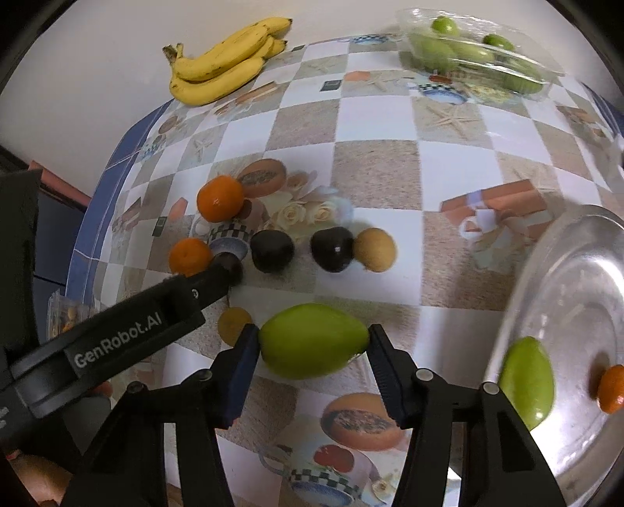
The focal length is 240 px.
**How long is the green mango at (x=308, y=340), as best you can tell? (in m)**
Roughly 0.049 m.

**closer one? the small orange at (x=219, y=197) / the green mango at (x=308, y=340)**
The green mango.

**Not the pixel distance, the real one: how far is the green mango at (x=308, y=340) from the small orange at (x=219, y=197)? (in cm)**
Roughly 12.7 cm.

